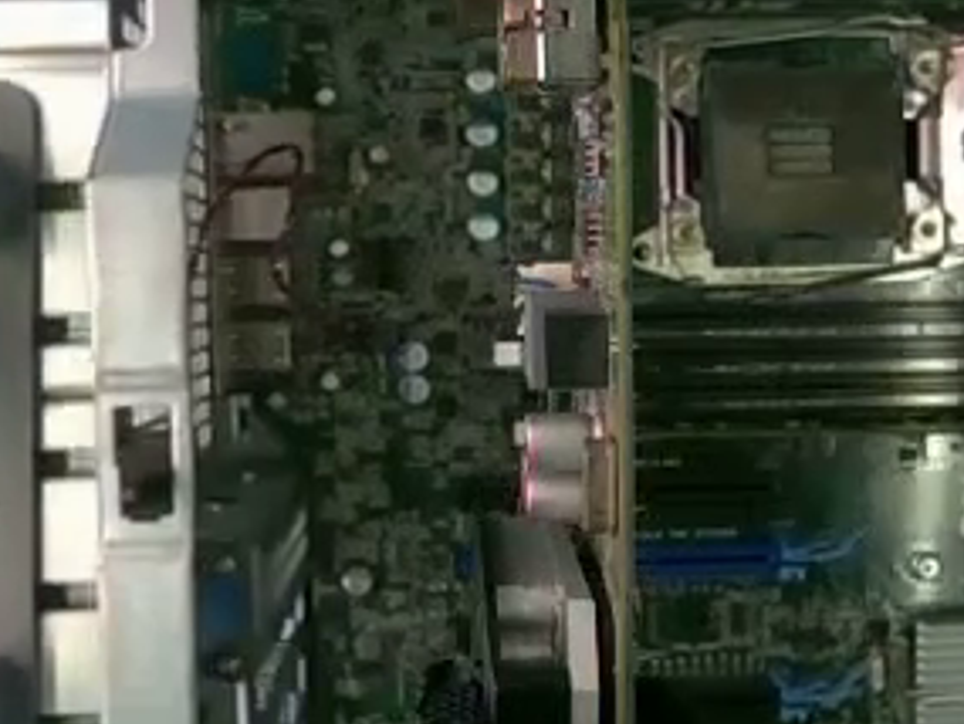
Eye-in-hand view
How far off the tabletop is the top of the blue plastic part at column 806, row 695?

25 millimeters.

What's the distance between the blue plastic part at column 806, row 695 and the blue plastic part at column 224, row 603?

185 millimeters.

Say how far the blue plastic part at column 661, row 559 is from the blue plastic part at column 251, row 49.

185 millimeters.

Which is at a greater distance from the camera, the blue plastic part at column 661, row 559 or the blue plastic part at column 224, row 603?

The blue plastic part at column 661, row 559.

